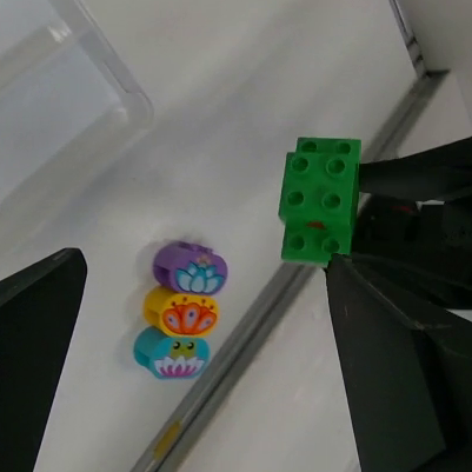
the purple lego at pixel x=187, y=267 offset from gripper (L/R): 1 inch left.
